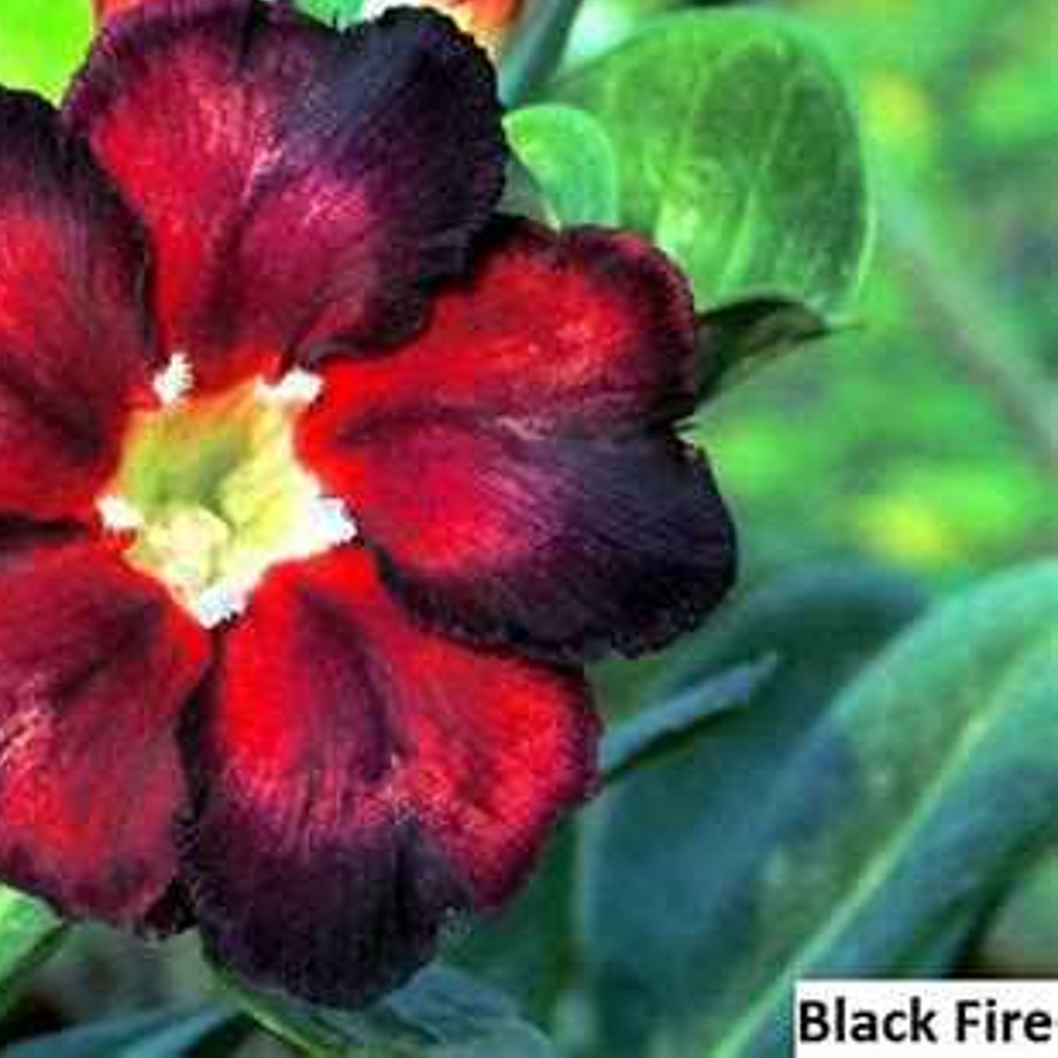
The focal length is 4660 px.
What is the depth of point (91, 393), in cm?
33.6
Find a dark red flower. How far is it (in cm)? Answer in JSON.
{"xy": [224, 486], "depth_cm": 34.9}
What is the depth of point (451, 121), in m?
0.329
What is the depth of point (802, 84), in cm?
37.9
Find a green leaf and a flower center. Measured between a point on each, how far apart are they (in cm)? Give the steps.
Green leaf: at (740, 163), depth ≈ 38.2 cm
Flower center: at (221, 492), depth ≈ 34.9 cm
Offset across the image ≈ 5.0 cm
Depth offset = 38.2 - 34.9 = 3.3 cm
Straight-line distance = √(offset across the image² + depth offset²) = √(5.0² + 3.3²) = 6.0 cm
